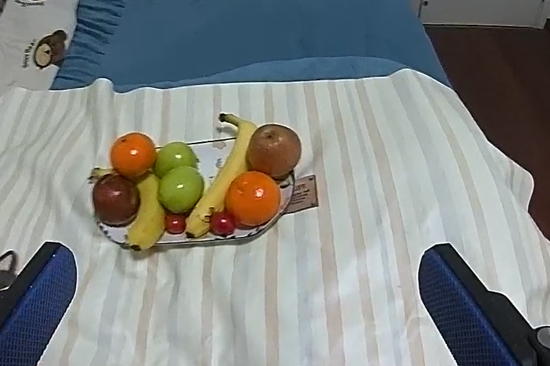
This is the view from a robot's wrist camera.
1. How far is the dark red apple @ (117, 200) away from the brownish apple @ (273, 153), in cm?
roughly 20.4 centimetres
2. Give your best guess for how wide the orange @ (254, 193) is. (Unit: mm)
roughly 60 millimetres
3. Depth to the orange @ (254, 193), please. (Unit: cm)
roughly 47.4 centimetres
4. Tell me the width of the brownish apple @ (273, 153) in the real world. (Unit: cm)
roughly 6.1 centimetres
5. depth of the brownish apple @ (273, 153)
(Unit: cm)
roughly 48.2 centimetres
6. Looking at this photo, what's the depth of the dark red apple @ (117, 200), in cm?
roughly 50.9 centimetres
